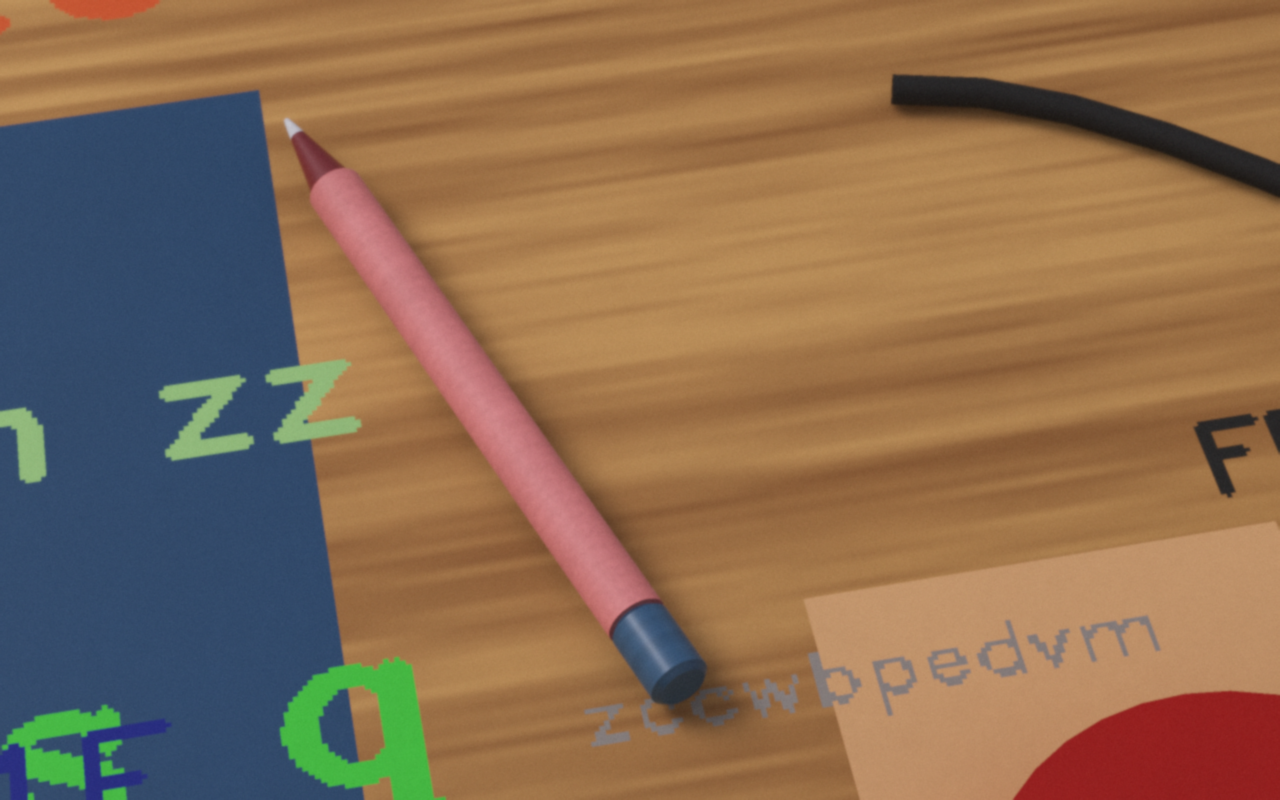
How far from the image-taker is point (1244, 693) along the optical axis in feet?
1.176

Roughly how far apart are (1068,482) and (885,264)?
0.162 ft

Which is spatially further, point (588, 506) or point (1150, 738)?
point (588, 506)

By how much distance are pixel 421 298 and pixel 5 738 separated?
0.295 ft

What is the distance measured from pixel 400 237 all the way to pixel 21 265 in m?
0.060

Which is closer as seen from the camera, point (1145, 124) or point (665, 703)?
point (665, 703)

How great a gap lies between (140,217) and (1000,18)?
0.147 meters

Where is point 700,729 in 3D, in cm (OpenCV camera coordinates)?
(0.8, 4.5, 37.9)

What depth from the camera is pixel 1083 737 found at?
1.163ft

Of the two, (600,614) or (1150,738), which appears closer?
(1150,738)

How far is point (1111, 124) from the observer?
446mm

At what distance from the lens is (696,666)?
376mm

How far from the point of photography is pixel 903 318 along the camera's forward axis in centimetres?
42.5

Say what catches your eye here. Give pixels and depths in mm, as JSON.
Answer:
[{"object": "pen", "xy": [503, 430], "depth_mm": 401}]

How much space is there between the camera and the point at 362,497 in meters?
0.405

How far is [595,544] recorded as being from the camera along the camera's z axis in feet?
1.272

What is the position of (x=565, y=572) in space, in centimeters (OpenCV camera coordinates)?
(-1.0, 2.4, 39.1)

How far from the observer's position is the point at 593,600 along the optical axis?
1.263 ft
